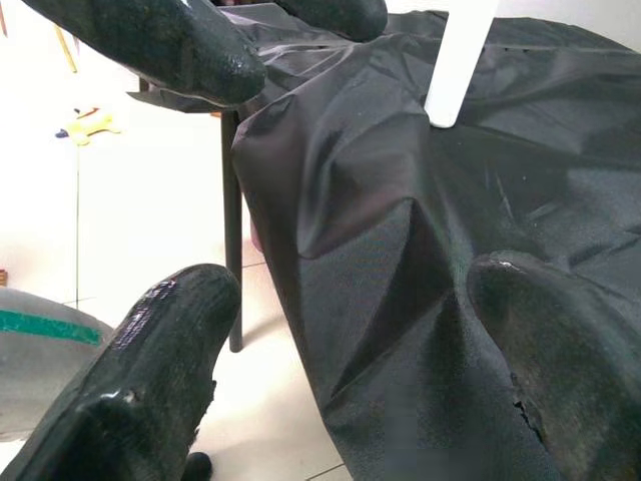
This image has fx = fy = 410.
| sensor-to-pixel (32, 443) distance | 5.4 cm |
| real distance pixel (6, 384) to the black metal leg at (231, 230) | 35.2 cm |
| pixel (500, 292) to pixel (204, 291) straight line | 6.3 cm |
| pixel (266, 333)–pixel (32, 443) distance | 83.3 cm |
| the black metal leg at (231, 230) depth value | 57.6 cm |
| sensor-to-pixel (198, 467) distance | 67.8 cm |
